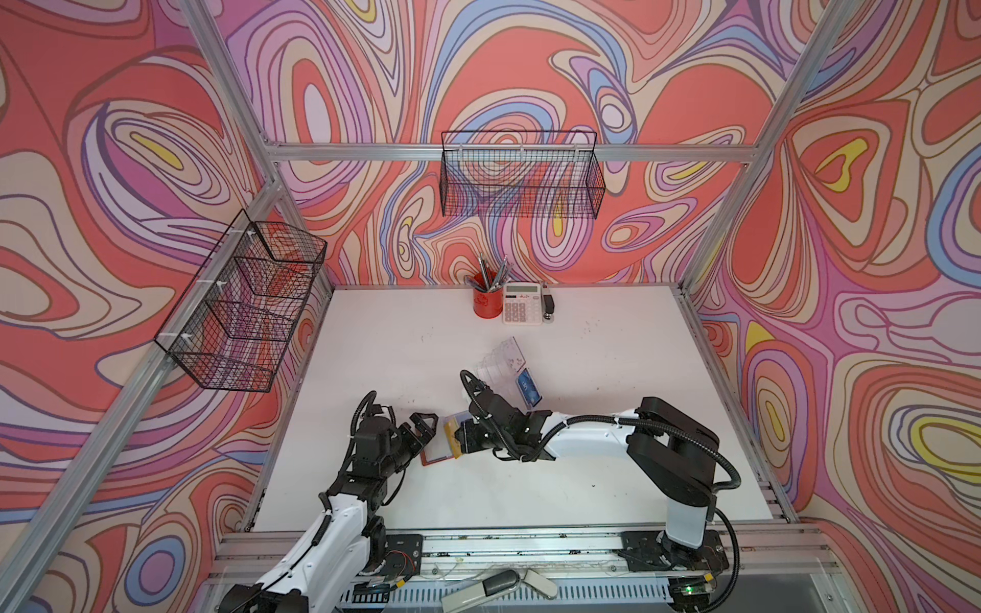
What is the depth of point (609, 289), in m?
1.25
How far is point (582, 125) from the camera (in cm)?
91.5
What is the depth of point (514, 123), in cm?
90.8
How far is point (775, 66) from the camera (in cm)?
81.7
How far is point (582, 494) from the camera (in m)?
0.83
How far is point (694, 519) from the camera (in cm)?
56.6
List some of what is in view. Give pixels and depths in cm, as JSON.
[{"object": "black stapler", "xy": [549, 305], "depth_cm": 113.1}, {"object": "grey handheld device", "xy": [507, 578], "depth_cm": 67.2}, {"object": "red pen cup", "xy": [487, 291], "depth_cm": 107.7}, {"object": "white VIP card", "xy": [510, 345], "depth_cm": 96.8}, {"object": "white pink calculator", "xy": [522, 302], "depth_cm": 117.6}]
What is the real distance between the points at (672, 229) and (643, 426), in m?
0.82
